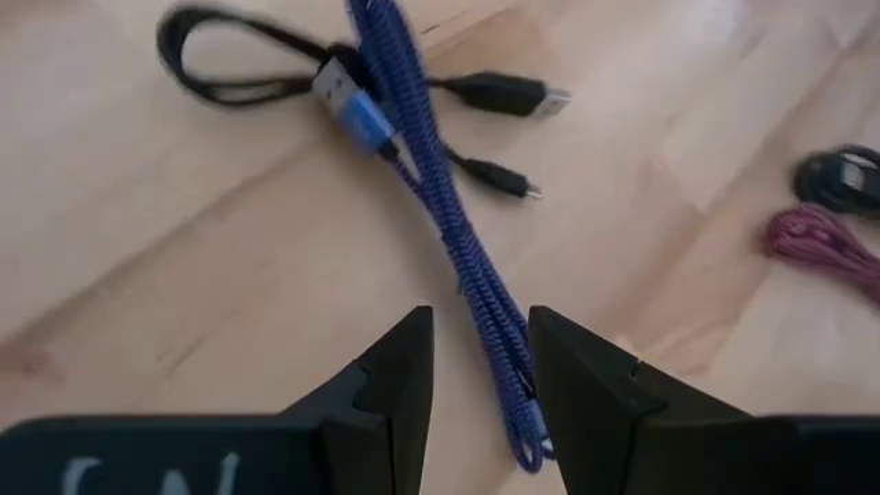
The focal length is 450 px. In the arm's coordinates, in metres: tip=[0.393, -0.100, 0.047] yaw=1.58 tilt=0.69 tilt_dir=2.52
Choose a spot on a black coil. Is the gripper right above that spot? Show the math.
Black coil: pixel (839, 175)
Where the gripper would land: (408, 332)
Error right in the picture ≈ 0.234 m
Error up in the picture ≈ 0.083 m
Picture right, in the arm's axes = (cos(yaw), sin(yaw)) = (cos(1.58), sin(1.58)) = (-0.009, 1.000)
Picture up, in the arm's axes = (-sin(yaw), cos(yaw)) = (-1.000, -0.009)
Move = error right * picture right + error up * picture up = 0.234 * (-0.009, 1.000) + 0.083 * (-1.000, -0.009) = (-0.085, 0.233) m
Goal = tip + move = (0.393, -0.100) + (-0.085, 0.233) = (0.308, 0.133) m
Distance to move = sqrt((-0.085)^2 + 0.233^2) = 0.248 m
Lined up (within 0.02 m)? 0.248 >= 0.02, so no
